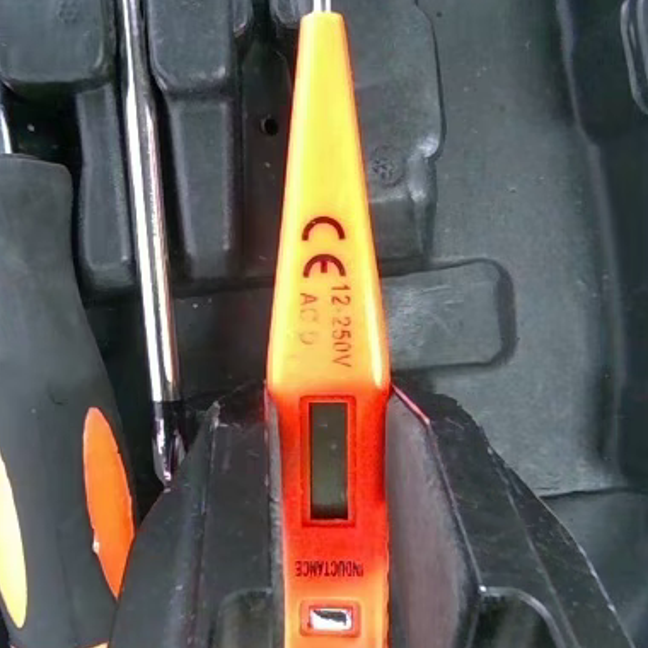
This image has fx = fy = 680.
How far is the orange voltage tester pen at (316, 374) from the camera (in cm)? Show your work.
Actual span ≈ 1.6 cm
Opposite edges: (266, 374), (389, 374)
Apparent span = 389 - 266 = 123 px
Depth = focal length * actual span / apparent span = 680 * 1.6 / 123 = 8.8 cm
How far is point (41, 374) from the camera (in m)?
0.097
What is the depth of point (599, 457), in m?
0.116
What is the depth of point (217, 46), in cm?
9.7
